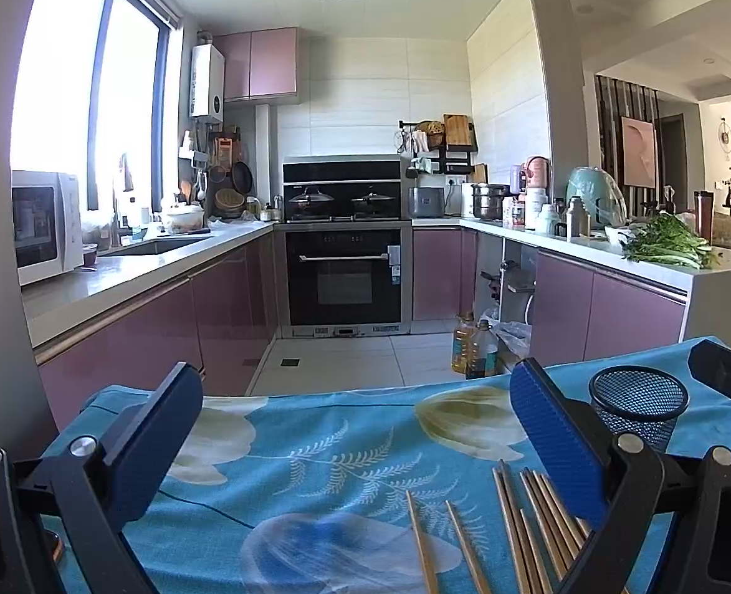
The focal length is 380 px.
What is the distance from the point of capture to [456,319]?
263.8cm

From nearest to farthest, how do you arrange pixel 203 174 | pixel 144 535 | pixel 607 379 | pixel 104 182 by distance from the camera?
pixel 144 535
pixel 607 379
pixel 104 182
pixel 203 174

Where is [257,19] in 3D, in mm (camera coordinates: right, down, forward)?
(-764, -1934, 2103)

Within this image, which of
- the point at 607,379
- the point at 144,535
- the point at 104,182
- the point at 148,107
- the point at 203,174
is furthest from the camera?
the point at 203,174

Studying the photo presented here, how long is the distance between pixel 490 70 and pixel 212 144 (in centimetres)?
210.9

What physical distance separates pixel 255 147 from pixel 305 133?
16.06 inches

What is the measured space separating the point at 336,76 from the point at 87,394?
2881 mm

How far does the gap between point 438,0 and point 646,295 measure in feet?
7.426

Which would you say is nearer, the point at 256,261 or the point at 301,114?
the point at 256,261

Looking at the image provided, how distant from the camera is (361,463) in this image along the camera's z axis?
331 mm

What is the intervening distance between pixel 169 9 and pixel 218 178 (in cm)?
130.7

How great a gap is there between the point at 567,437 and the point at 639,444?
19mm

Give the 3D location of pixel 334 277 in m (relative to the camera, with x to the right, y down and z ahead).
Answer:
(-0.205, -0.131, 2.526)

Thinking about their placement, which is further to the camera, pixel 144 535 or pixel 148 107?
pixel 148 107

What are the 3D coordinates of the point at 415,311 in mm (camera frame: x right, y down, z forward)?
(344, 100, 2615)

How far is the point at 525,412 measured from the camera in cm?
10.5

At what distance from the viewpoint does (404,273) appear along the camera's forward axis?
8.300ft

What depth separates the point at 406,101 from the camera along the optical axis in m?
2.756

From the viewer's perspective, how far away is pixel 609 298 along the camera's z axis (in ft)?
3.175

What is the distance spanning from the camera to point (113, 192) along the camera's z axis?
126.9 centimetres

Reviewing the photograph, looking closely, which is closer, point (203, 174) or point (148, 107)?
point (148, 107)

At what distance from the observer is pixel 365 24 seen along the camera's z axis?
2355 millimetres

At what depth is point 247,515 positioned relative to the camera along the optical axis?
0.260 m
